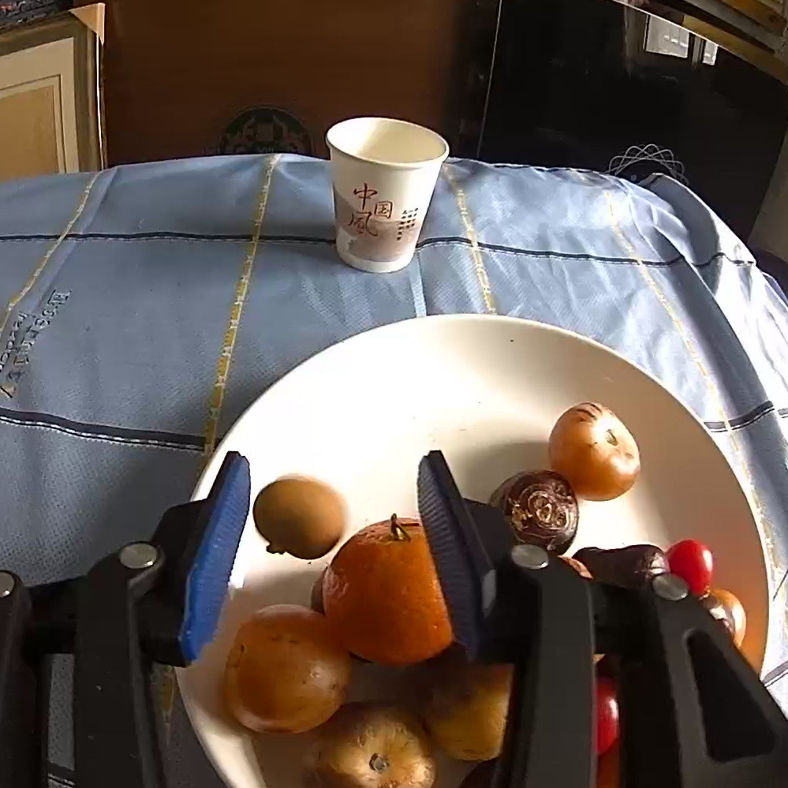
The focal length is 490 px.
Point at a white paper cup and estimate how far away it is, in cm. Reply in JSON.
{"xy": [386, 192], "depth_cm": 26.6}
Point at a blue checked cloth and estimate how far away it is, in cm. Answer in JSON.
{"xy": [25, 338], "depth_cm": 25.7}
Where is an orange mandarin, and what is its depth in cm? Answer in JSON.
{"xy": [382, 594], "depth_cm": 11.6}
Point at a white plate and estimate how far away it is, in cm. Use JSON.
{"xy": [466, 362], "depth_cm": 23.4}
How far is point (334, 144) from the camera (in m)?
0.262
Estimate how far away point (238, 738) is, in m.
0.112
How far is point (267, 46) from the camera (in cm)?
90.9
